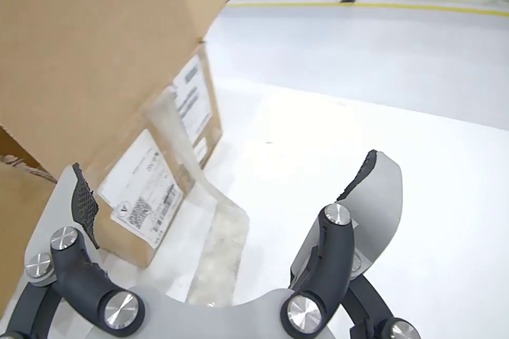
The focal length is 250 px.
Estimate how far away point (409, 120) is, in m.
0.369
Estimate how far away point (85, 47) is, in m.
0.190
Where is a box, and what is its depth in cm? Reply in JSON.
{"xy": [67, 56], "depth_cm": 18.1}
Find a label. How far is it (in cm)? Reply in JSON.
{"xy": [142, 192], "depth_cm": 26.9}
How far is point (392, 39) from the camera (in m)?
1.747
